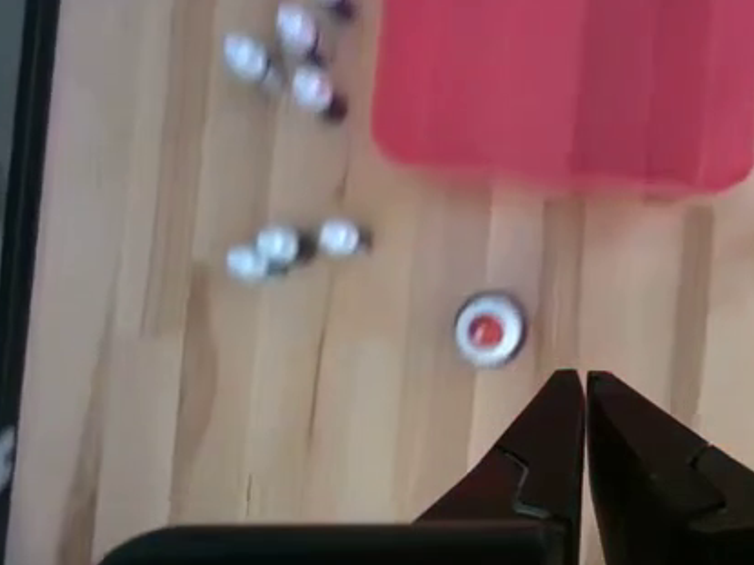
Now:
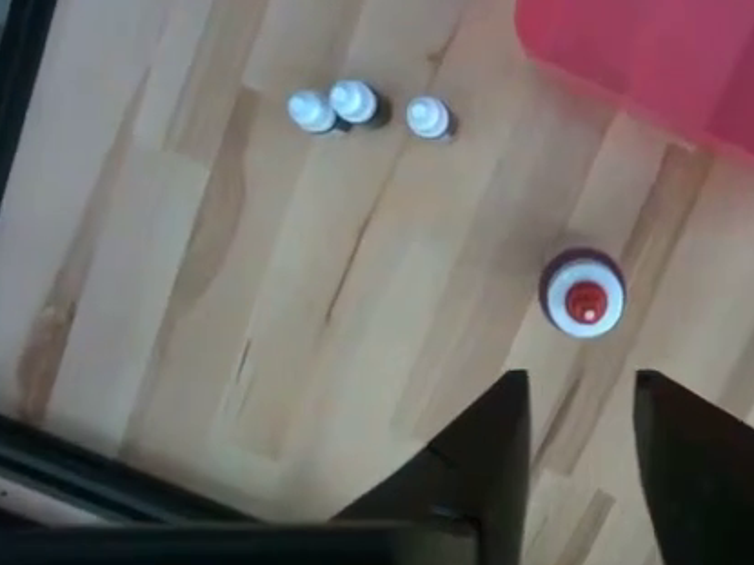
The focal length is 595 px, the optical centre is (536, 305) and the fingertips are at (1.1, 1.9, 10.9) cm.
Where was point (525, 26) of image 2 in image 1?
[389, 141]
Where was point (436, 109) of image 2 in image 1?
[344, 228]
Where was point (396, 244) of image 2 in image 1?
[352, 349]
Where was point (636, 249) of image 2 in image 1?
[549, 290]
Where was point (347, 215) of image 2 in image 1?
[304, 340]
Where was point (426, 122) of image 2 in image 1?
[337, 241]
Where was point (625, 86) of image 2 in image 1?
[487, 159]
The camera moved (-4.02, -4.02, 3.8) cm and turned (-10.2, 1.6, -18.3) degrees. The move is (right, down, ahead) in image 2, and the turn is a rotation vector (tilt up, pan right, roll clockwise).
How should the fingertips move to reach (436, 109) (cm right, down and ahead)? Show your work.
Match in image 1: (344, 228)
Lens distortion: small
Corrected for the turn = (344, 228) rotated by (10.2, -1.6, 18.3) degrees = (369, 53)
Disparity in x = 369 − 436 = -67 px
Pixels from centre = 369 − 536 = -167 px
Depth = (focal length × move right − pixels from centre × move ahead) / disparity = (595 × (-4.02) − (-167) × 3.8) / (-67) = (-2391.9 − (-634.6)) / (-67) = -1757.3 / (-67) = 26.2 cm
Right of the camera = (x − centre x) × depth / focal length = (436 − 536) × 26.2 / 595 = -4.4 cm
Down from the camera = (y − centre y) × depth / focal length = (109 − 305) × 26.2 / 595 = -8.6 cm
From the fingertips = (right, down, depth) − fingertips = (-4.4, -8.6, 26.2) − (1.1, 1.9, 10.9) = (-5.5, -10.5, 15.3) cm
Is that point where the fingertips would close? no
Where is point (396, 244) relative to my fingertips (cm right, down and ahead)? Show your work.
Match in image 1: (352, 349)
Lens distortion: small
Corrected for the turn = (352, 349) rotated by (10.2, -1.6, 18.3) degrees = (344, 180)
Disparity in y = 180 − 244 = -64 px
Pixels from centre = 180 − 305 = -125 px
Depth = (focal length × move down − pixels from centre × move ahead) / disparity = (595 × (-4.02) − (-125) × 3.8) / (-64) = (-2391.9 − (-475)) / (-64) = -1916.9 / (-64) = 30.0 cm
Right of the camera = (x − centre x) × depth / focal length = (396 − 536) × 30.0 / 595 = -7.1 cm
Down from the camera = (y − centre y) × depth / focal length = (244 − 305) × 30.0 / 595 = -3.1 cm
From the fingertips = (right, down, depth) − fingertips = (-7.1, -3.1, 30.0) − (1.1, 1.9, 10.9) = (-8.2, -5.0, 19.1) cm
Is that point where the fingertips would close? no
